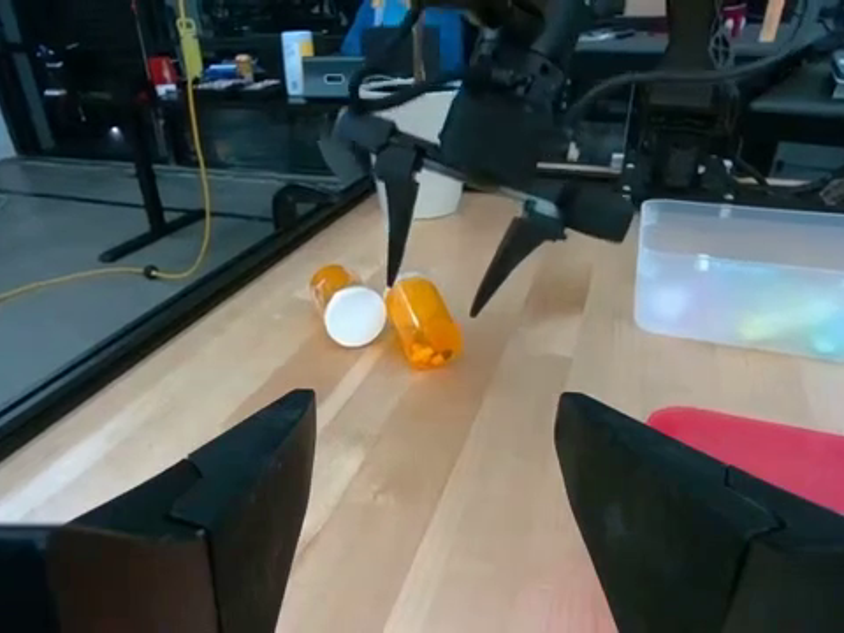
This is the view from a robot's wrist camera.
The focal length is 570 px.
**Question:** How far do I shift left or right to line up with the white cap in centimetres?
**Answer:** left by 3.6

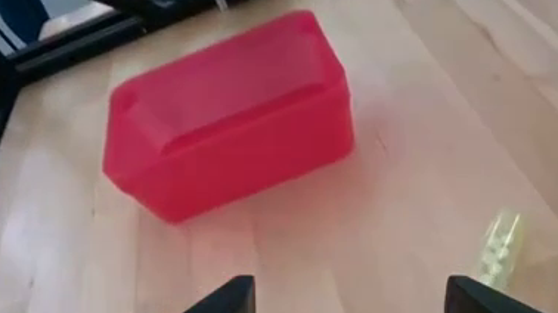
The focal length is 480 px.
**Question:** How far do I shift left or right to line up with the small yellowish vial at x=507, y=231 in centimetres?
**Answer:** right by 10.5

